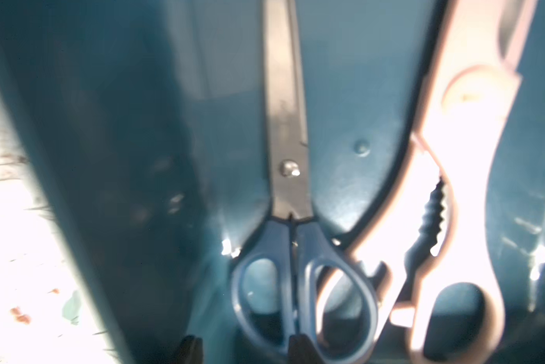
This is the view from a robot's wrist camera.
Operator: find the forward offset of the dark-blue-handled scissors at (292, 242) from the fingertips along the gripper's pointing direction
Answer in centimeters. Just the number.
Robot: 3.7
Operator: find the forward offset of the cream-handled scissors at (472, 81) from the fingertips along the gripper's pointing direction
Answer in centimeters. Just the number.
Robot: 2.9
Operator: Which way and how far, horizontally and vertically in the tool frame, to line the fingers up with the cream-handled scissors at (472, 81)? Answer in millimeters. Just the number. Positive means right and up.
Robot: +74, +81
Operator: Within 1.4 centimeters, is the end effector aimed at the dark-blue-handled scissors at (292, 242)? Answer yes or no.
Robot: no
